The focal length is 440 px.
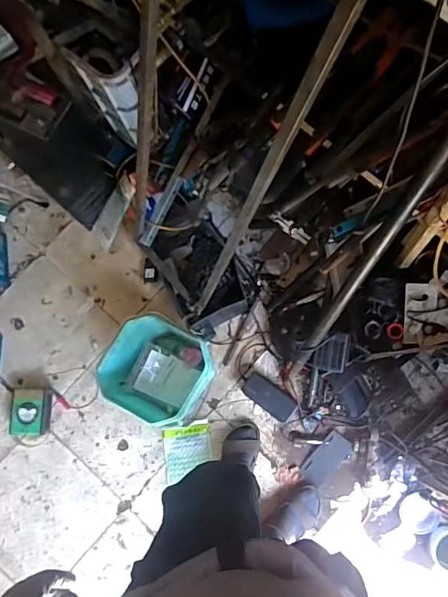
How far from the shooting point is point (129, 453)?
1.390 m

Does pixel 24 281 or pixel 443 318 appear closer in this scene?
pixel 443 318

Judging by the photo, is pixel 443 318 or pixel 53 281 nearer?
pixel 443 318

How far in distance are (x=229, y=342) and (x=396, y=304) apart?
550 mm

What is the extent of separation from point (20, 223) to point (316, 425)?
123.7cm

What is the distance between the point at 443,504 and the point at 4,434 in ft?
4.508

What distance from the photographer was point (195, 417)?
54.47 inches

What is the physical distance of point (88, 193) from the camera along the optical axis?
1.497 meters

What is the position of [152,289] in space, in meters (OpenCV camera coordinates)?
(-0.233, -0.020, 1.532)

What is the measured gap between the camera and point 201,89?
119.6 centimetres

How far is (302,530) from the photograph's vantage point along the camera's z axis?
3.920ft

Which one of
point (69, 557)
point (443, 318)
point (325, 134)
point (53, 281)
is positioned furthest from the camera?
point (53, 281)

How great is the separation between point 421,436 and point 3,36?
1.492m

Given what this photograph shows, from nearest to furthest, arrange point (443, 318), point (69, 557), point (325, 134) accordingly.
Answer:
point (325, 134) < point (443, 318) < point (69, 557)

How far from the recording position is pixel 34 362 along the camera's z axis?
1517mm

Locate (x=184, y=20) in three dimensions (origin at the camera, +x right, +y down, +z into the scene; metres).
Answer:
(-0.074, -0.574, 1.011)

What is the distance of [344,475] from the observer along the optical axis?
125.9 cm

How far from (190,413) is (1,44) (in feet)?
3.412

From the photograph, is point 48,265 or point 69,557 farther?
point 48,265

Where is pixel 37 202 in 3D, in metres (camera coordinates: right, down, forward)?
(-0.638, -0.320, 1.667)

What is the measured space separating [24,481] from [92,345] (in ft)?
1.571

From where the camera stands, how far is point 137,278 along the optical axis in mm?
1559

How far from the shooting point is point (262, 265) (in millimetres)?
1477
